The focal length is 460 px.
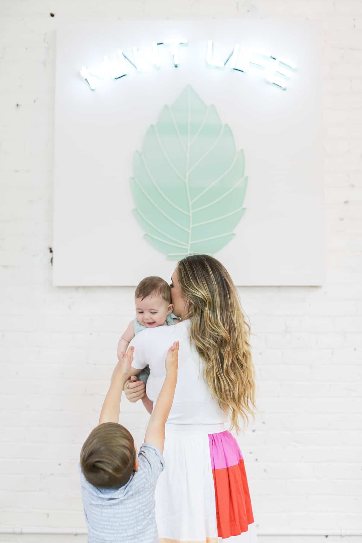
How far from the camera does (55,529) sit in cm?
231

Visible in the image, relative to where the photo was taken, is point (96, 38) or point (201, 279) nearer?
point (201, 279)

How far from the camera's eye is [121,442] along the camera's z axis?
1069mm

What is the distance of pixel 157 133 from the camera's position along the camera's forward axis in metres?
2.38

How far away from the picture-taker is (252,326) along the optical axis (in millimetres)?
2357

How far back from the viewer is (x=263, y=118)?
2.39 m

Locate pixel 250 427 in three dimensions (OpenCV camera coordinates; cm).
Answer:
(35, 79, 234)

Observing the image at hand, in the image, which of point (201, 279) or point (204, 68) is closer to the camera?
point (201, 279)

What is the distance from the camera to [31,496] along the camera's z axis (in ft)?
7.68

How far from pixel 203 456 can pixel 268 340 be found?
103 cm

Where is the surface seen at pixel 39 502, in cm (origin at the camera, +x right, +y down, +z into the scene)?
(-72, 117, 234)

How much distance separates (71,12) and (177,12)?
1.85 feet

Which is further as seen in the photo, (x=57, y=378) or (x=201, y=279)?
(x=57, y=378)

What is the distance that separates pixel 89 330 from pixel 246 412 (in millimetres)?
904

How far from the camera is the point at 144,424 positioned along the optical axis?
2.32 m

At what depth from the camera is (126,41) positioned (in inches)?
94.7

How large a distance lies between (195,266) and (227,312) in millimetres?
181

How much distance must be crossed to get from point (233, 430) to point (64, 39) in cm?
217

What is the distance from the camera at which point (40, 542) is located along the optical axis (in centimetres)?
232

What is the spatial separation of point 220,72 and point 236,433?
1.83 m

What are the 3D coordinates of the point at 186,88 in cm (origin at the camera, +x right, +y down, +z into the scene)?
(3, -95, 240)
